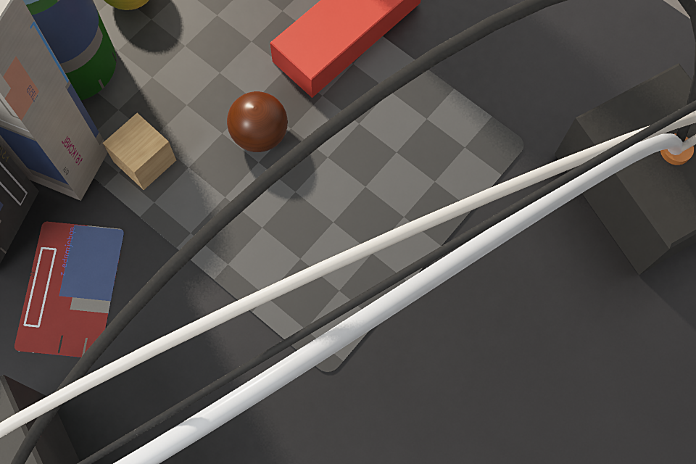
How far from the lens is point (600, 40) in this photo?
24.69 inches

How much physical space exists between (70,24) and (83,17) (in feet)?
0.04

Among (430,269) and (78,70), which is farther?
(78,70)

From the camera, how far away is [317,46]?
0.59 m

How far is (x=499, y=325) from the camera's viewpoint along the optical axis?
55.7cm

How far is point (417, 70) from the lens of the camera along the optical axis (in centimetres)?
32.4

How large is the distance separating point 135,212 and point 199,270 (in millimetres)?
59

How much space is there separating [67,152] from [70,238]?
0.07 meters

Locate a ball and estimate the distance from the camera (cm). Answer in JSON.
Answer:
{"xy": [257, 122], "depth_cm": 55.8}

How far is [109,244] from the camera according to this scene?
570 mm

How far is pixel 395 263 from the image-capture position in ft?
1.86

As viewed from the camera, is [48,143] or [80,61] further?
[80,61]

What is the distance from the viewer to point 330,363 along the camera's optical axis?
21.48 inches

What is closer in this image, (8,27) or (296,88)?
(8,27)

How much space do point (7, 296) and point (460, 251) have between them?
0.32 m

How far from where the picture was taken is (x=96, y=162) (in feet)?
1.90

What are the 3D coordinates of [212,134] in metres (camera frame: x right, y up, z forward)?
(-0.092, 0.066, 0.596)

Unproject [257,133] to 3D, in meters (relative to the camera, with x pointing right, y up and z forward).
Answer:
(-0.058, 0.063, 0.560)
